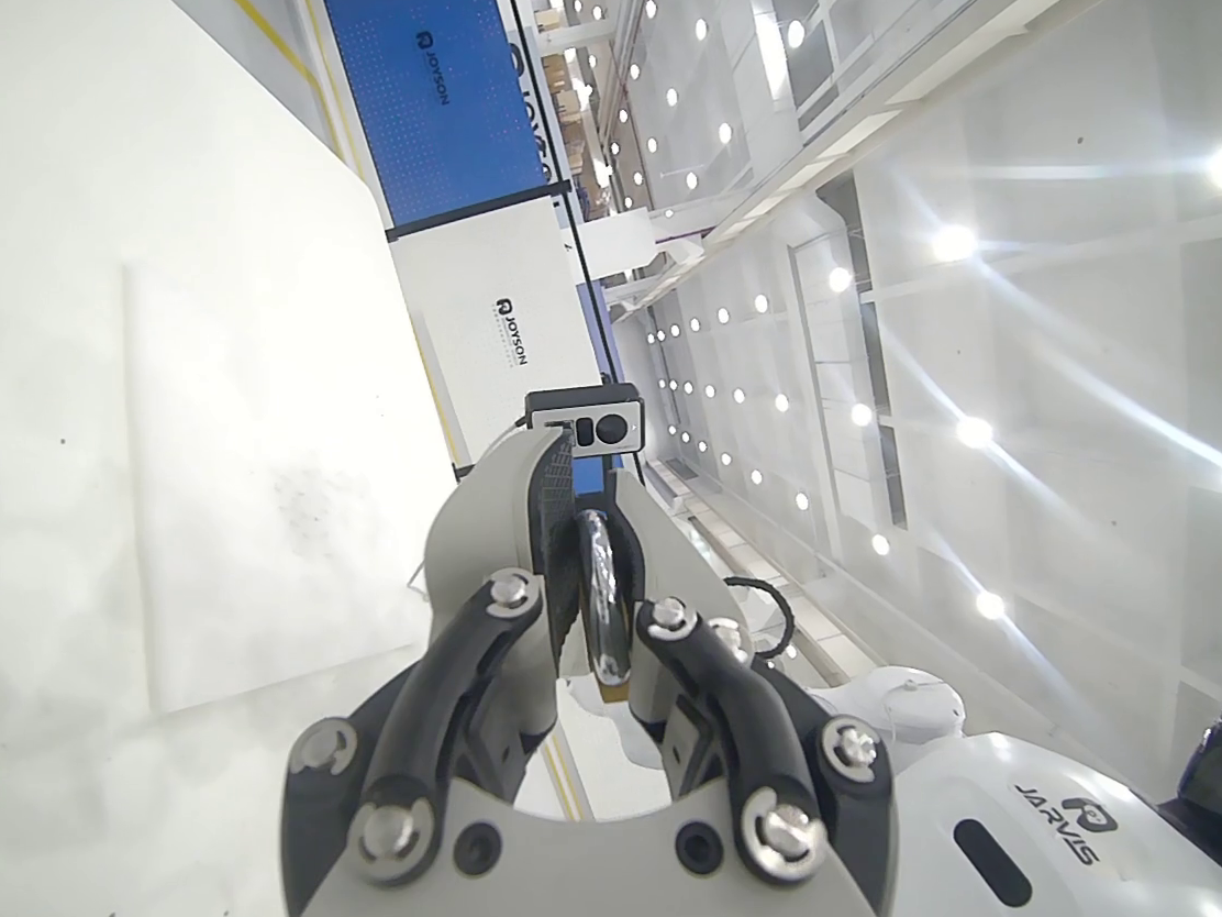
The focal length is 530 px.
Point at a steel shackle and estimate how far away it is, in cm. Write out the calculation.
Position in the image: (596, 592)
Opposite edges: (595, 511), (614, 688)
Size in the image = sqrt((614 - 595)^2 + (688 - 511)^2) = 178 px
Actual size: about 3.6 cm
Depth = focal length * actual size / size in the image = 530 * 3.6 / 178 = 10.7 cm
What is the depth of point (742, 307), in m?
6.47
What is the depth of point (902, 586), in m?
5.29
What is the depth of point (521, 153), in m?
3.02
